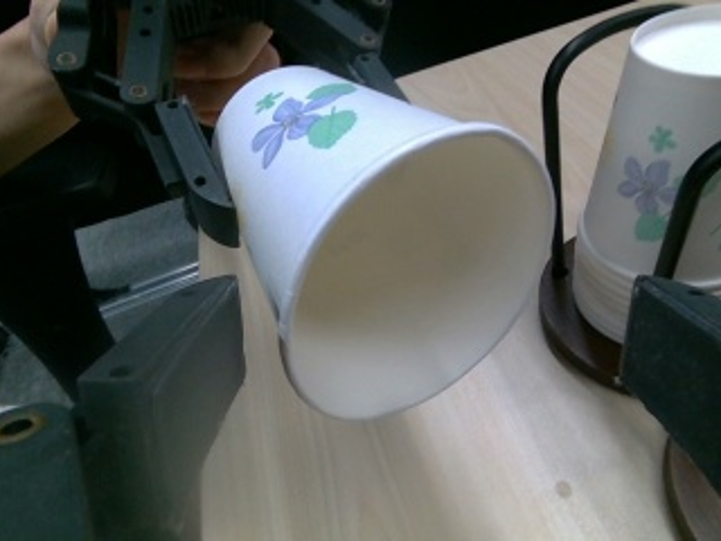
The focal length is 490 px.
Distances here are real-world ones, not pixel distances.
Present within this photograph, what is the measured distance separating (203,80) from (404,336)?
14.7 cm

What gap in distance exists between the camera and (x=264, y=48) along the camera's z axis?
0.712 ft

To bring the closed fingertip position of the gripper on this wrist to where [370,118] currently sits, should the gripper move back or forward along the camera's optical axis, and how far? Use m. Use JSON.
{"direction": "back", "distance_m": 0.019}

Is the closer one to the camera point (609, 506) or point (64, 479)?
point (64, 479)

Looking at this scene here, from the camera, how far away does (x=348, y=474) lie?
21.7cm

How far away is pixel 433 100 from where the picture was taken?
1.431ft

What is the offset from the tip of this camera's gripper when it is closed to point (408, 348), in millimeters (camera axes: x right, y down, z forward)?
(-4, 12, 5)

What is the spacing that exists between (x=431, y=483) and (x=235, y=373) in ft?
0.50

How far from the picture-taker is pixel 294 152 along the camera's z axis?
0.324 ft

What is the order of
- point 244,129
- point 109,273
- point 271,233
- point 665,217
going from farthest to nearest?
point 109,273
point 665,217
point 244,129
point 271,233

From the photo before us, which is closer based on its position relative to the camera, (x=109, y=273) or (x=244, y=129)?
(x=244, y=129)

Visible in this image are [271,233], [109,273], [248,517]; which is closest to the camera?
[271,233]

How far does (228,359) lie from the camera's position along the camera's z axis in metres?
0.08

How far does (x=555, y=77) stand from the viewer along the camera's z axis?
18.2cm

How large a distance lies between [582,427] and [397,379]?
0.438 ft

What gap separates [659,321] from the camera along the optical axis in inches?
3.08

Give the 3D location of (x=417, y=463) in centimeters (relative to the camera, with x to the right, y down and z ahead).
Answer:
(2.5, 8.4, 21.3)

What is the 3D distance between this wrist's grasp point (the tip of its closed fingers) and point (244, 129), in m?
0.06

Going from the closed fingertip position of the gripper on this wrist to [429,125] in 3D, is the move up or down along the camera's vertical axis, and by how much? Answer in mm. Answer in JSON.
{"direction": "up", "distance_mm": 31}

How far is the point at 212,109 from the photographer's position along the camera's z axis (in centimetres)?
21.3

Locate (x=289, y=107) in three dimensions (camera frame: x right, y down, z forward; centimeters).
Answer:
(-1.6, -3.8, 11.4)

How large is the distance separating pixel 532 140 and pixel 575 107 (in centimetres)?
6.1

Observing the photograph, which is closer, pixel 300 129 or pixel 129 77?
pixel 300 129

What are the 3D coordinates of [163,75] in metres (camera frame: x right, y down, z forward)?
(-0.058, -0.058, 0.148)

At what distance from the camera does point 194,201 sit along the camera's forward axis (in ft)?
0.43

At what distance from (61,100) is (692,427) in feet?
1.11

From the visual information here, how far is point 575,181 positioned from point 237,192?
0.27 m
